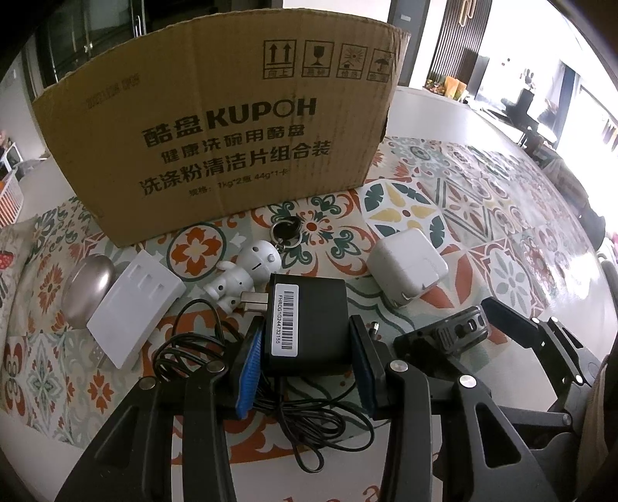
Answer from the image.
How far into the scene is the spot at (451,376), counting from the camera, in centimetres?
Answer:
Maybe 8.6 centimetres.
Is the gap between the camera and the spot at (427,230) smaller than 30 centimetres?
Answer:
yes
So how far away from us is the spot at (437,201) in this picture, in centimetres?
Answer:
I'd say 21.6 centimetres.
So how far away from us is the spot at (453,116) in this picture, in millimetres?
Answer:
405 millimetres.
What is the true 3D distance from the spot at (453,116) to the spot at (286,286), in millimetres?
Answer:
roughly 585 millimetres
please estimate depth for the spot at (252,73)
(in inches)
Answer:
3.6 inches from the camera.
